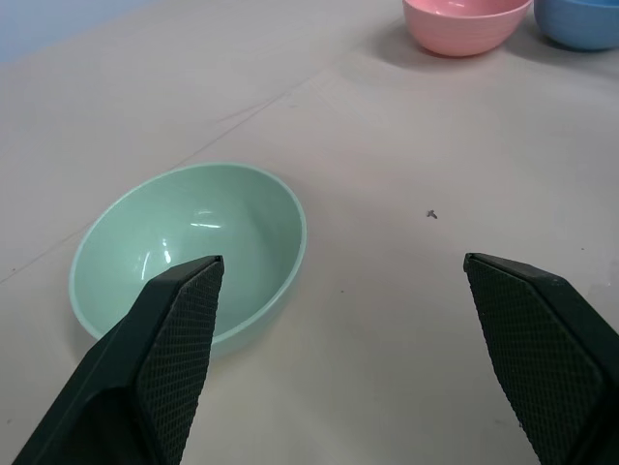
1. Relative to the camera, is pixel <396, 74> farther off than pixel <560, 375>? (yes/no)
yes
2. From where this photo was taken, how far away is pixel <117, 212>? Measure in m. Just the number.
0.242
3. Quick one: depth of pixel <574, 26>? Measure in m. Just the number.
0.362
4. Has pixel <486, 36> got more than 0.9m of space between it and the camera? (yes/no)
no
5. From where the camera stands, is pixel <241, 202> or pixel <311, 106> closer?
pixel <241, 202>
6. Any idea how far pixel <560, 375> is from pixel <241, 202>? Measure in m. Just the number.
0.220
